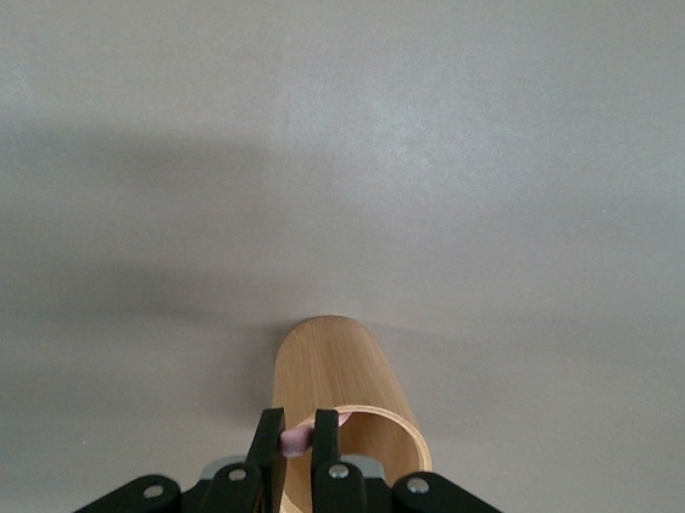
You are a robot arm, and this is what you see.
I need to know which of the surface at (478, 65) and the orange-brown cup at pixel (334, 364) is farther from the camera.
The surface at (478, 65) is further.

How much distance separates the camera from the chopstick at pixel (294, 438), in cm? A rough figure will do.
About 16 cm from the camera.

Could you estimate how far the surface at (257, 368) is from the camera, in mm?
341 mm, roughly.

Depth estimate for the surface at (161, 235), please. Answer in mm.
It's roughly 312 mm from the lens.

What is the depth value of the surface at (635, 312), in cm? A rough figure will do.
That's 36 cm.

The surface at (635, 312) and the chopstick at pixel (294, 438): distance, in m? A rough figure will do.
0.31 m

